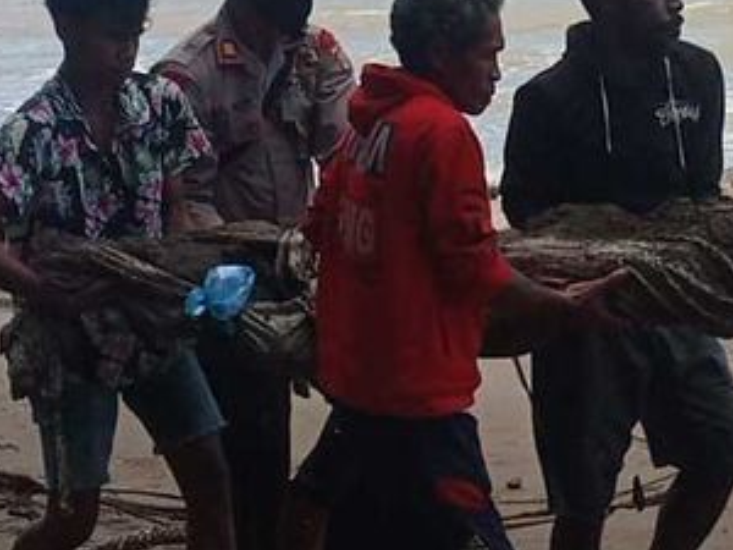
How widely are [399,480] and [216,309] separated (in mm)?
576

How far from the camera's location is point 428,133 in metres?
3.25

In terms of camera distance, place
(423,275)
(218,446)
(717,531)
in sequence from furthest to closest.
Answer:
(717,531), (218,446), (423,275)

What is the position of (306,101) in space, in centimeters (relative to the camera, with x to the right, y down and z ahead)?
(-14, -41, 424)

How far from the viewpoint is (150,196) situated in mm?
3879

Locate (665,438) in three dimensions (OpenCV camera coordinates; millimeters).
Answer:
(703, 386, 4161)

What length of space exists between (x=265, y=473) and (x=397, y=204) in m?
1.28

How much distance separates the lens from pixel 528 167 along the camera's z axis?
414 centimetres

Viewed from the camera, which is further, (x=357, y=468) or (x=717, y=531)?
(x=717, y=531)

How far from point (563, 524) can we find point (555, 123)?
3.05 feet

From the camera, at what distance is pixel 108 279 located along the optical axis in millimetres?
3741

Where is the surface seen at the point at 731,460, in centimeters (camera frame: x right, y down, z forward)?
(86, 44, 415)

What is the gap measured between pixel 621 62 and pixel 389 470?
3.97 ft

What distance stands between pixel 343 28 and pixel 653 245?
112ft

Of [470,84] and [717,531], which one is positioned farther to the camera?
[717,531]

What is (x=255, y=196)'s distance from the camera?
167 inches

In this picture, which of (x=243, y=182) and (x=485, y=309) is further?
(x=243, y=182)

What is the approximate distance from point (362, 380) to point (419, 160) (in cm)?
44

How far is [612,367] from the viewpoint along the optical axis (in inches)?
159

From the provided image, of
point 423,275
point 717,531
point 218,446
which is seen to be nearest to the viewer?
point 423,275

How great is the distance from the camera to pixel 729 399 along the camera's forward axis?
163 inches

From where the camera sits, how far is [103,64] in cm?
376

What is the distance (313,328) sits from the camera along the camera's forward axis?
3.80 m
